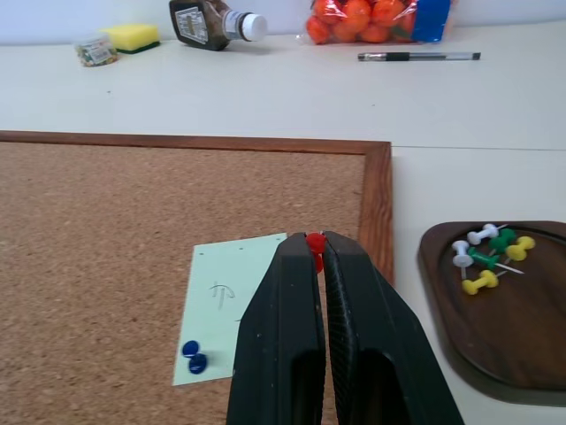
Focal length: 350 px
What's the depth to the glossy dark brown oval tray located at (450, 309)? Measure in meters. 0.153 meters
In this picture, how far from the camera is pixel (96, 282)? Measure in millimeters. 177 millimeters
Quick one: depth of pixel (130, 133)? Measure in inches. 13.4 inches
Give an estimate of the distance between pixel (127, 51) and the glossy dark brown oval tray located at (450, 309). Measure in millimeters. 668 millimeters
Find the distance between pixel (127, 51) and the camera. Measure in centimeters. 61.9 centimeters
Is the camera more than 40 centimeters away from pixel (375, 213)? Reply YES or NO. NO
